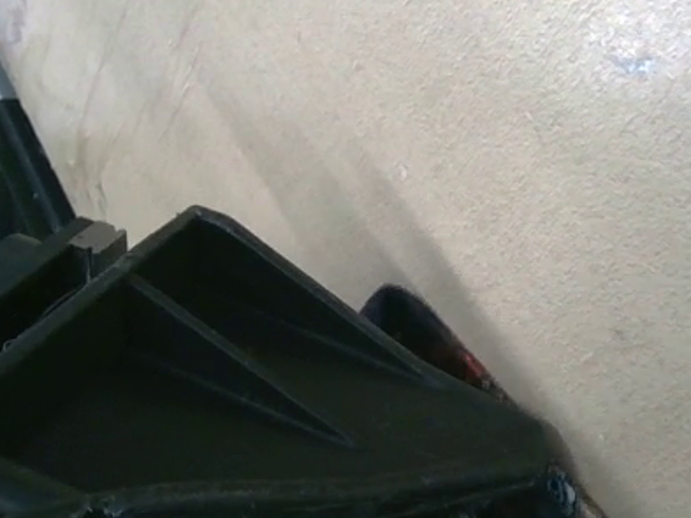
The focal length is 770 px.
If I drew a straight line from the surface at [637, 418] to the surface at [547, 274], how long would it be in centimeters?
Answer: They're about 3.1 centimetres apart.
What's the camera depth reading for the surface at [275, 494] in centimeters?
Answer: The depth is 11.3 centimetres.
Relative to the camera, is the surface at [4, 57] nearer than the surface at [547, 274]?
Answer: No.
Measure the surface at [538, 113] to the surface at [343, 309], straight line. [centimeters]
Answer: Close to 5.0 centimetres.
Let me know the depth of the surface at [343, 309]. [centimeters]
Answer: Close to 14.5 centimetres.
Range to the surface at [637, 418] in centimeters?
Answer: Somewhere near 12.7 centimetres.
